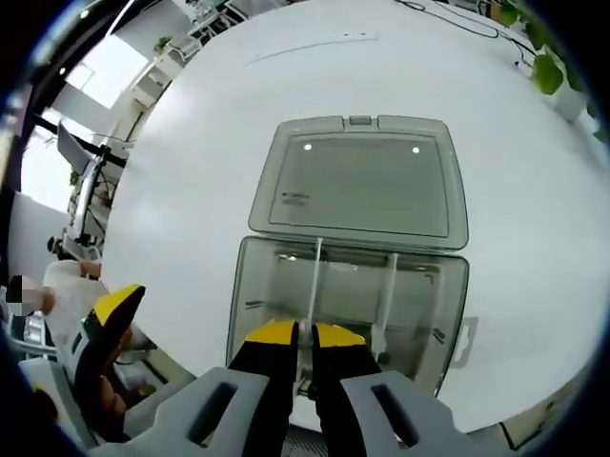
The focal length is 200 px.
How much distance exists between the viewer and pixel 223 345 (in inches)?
7.35

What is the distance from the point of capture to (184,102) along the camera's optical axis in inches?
14.42

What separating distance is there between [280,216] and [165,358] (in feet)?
6.109

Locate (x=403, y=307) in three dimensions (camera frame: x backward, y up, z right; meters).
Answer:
(-0.141, -0.060, 0.079)

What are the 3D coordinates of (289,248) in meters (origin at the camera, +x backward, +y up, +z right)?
(-0.177, -0.014, -0.014)

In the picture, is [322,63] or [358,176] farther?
[322,63]

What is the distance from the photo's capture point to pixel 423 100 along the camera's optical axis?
0.555 feet

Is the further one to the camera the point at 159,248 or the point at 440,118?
the point at 159,248

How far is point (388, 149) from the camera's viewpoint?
14.6cm

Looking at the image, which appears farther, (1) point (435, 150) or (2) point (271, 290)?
(2) point (271, 290)

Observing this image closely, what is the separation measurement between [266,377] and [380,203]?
0.422 ft

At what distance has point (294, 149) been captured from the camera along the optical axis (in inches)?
6.82

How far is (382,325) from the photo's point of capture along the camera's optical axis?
143 mm

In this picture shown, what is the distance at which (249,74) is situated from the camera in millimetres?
289

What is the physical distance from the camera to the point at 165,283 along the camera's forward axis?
238mm

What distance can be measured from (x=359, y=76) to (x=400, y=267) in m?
0.245

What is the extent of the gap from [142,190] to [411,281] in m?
0.496
